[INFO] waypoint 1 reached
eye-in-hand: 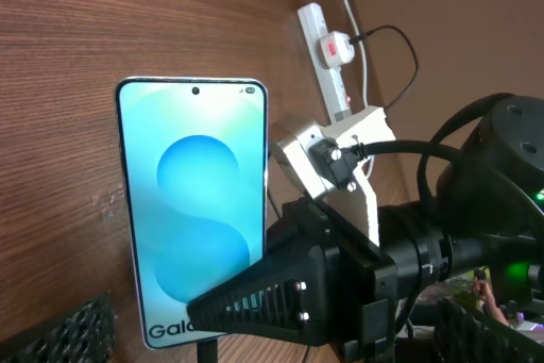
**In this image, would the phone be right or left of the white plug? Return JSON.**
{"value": "left"}

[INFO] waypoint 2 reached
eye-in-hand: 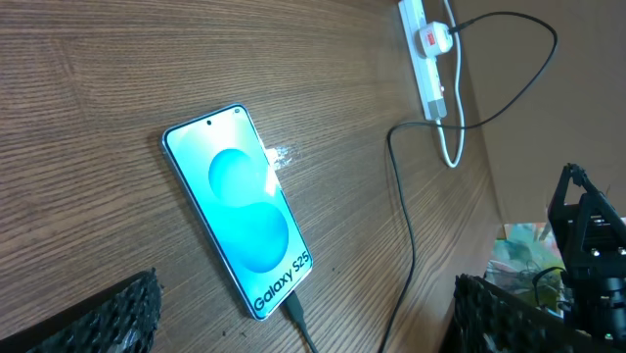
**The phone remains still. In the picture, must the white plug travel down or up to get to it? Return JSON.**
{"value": "down"}

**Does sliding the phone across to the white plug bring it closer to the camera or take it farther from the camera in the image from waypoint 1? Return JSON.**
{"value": "farther"}

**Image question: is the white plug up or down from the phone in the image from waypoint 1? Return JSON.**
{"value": "up"}

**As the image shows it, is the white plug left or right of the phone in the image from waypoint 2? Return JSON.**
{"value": "right"}

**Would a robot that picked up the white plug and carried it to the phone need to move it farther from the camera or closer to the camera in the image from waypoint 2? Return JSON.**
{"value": "closer"}

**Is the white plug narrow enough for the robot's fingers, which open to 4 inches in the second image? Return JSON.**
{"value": true}

